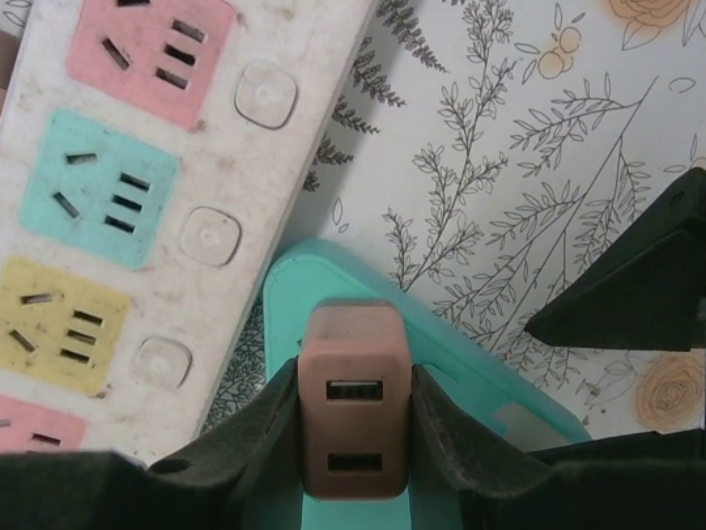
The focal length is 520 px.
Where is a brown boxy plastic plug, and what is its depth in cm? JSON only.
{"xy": [352, 382], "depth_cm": 11.9}
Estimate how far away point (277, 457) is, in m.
0.08
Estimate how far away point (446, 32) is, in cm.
17.2
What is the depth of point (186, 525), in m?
0.05
